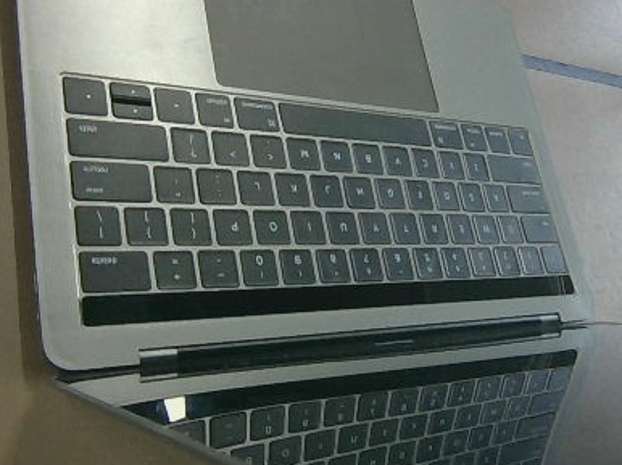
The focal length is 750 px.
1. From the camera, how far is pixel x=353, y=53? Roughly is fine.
41 centimeters.
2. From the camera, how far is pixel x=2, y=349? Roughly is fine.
27 centimeters.
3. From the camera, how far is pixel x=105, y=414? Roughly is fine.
28 centimeters.
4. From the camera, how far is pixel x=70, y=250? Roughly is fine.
29 centimeters.
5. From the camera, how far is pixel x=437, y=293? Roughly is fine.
38 centimeters.
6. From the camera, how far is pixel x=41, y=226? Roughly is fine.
29 centimeters.
